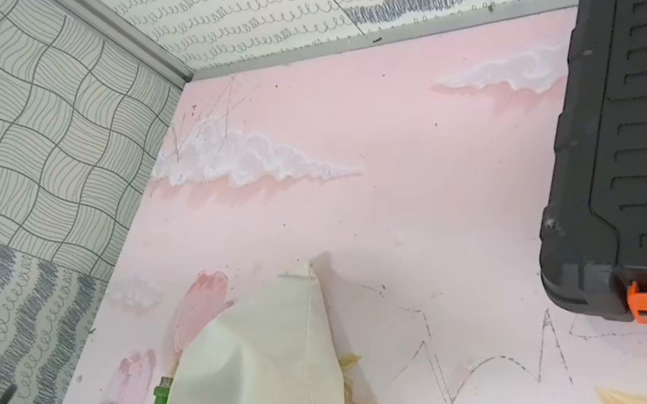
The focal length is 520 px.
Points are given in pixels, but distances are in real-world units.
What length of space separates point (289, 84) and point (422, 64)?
212mm

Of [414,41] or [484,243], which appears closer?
[484,243]

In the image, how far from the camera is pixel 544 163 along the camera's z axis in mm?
417

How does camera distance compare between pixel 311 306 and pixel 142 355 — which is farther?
pixel 142 355

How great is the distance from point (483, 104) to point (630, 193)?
0.22 metres

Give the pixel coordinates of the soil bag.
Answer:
(255, 390)

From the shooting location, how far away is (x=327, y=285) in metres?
0.53

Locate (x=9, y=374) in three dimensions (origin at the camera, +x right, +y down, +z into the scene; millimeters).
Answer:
(-424, 228, 786)

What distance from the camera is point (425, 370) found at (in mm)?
414

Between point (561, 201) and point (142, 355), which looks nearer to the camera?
point (561, 201)

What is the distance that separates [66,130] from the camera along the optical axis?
2.793 ft

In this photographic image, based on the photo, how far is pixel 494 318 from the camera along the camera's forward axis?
39.0 centimetres

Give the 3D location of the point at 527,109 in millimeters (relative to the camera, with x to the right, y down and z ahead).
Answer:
(185, -77, 451)

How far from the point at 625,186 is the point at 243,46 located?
638mm

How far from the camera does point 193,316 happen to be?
65.5 cm

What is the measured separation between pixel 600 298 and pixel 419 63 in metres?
0.35

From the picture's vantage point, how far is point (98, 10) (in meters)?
0.86

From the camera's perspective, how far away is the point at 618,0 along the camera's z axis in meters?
0.34
